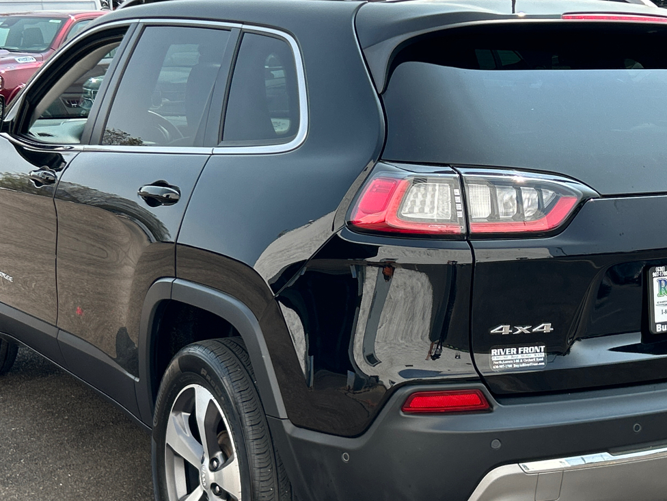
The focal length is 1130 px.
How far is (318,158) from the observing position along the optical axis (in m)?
3.00

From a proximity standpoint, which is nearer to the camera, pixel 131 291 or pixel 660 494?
pixel 660 494

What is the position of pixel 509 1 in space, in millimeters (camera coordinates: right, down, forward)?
(501, -707, 3201)

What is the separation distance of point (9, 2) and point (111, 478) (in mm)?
15370

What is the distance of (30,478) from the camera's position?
173 inches

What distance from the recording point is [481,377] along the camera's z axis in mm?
2688

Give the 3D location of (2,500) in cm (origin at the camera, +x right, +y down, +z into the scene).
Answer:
(-121, 91, 419)

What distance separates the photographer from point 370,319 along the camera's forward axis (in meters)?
2.73

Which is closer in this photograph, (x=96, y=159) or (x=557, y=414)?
(x=557, y=414)

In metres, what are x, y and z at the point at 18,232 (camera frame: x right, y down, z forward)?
(-1.29, -0.07, 4.72)

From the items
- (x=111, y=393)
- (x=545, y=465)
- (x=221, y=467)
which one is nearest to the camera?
(x=545, y=465)

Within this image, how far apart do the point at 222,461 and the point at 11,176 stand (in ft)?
6.61

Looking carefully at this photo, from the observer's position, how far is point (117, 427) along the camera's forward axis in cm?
498

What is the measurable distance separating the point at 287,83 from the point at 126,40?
116cm

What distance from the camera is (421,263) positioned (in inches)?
106

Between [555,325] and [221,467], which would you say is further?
[221,467]

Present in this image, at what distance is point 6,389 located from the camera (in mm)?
5532

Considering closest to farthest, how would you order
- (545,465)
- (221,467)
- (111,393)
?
(545,465), (221,467), (111,393)

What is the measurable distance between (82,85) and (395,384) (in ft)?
8.34

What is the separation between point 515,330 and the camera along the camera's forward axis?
2.71m

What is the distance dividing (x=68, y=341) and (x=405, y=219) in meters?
2.06

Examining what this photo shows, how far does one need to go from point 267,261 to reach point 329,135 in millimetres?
372

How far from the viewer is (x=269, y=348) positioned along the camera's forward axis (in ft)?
9.84
